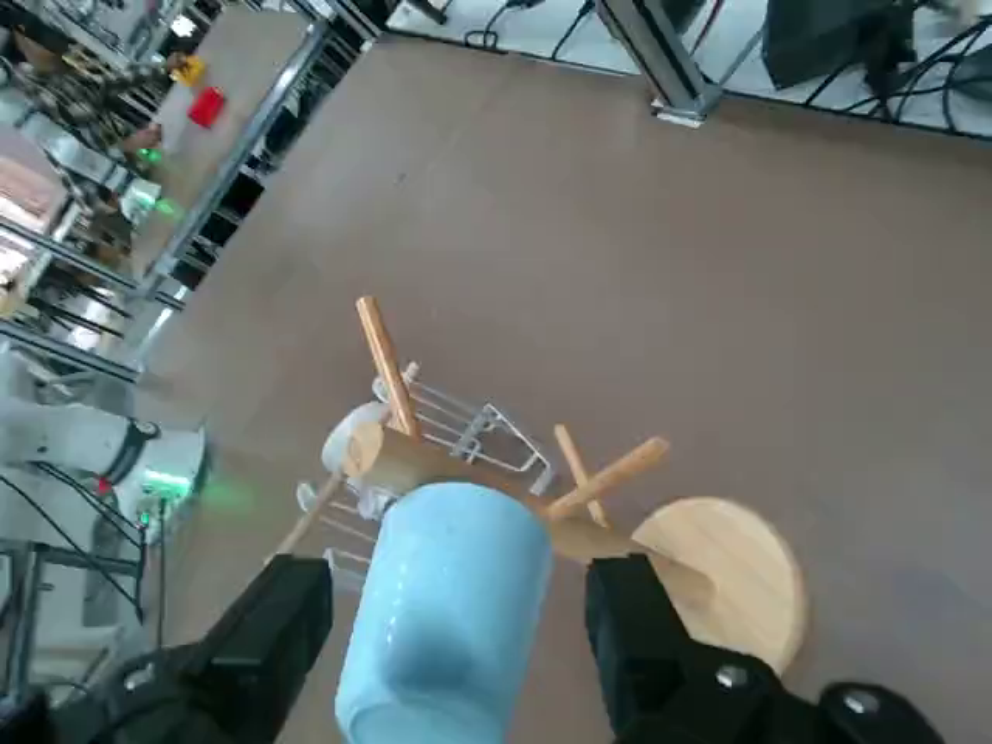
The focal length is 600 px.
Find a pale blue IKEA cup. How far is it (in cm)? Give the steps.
Location: (456, 585)
Edge pixels: (361, 600), (531, 644)
Size in pixels = √((531 − 361)² + (644 − 600)²) = 176 px
Physical size ≈ 6.2 cm
Distance = focal length × physical size ÷ size in pixels = 600 × 6.2 ÷ 176 = 21.1 cm
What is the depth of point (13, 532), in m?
1.789
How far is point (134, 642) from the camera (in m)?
1.080
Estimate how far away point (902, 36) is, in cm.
54.7
